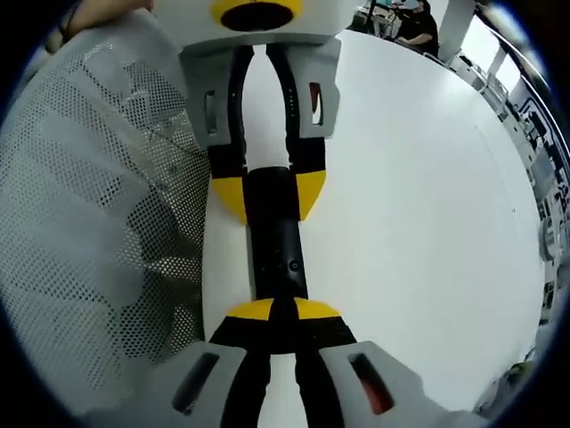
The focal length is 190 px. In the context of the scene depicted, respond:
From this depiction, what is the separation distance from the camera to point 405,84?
0.257 metres

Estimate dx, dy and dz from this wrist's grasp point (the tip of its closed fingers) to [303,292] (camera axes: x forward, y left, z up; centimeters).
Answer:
(0.5, -0.4, -0.4)

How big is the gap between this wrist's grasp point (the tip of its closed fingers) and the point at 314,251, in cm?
3.9

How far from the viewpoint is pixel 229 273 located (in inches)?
5.58

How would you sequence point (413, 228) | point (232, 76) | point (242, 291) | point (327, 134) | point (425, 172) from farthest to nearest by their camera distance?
point (425, 172) > point (413, 228) > point (242, 291) > point (327, 134) > point (232, 76)

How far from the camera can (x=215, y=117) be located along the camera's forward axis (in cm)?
9.6

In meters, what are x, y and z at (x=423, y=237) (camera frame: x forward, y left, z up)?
(0.155, -0.146, -0.024)

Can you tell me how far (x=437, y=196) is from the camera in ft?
0.559

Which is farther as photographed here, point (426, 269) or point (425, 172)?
point (425, 172)

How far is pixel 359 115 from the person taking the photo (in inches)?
8.24

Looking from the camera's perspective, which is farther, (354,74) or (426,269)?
(354,74)

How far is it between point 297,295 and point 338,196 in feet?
0.314

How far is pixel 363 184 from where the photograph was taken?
17.5 cm

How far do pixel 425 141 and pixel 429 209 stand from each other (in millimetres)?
115

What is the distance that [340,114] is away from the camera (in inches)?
8.20

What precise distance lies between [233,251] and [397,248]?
0.149m

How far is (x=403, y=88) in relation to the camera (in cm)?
24.9

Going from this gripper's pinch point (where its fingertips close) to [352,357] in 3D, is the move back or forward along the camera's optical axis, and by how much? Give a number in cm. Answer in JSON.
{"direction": "back", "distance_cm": 8.0}

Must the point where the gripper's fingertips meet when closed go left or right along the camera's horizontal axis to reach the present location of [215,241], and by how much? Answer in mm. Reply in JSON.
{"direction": "left", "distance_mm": 68}

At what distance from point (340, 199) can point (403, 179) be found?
8.6 cm

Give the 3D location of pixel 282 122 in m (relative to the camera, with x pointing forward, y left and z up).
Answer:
(0.201, 0.000, 0.107)

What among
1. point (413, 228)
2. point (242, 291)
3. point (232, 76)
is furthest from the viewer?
point (413, 228)

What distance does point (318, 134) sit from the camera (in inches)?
4.15

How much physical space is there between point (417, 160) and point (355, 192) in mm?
111

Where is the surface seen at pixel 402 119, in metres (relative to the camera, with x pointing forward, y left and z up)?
(0.212, -0.177, 0.140)

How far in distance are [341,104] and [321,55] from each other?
167 mm
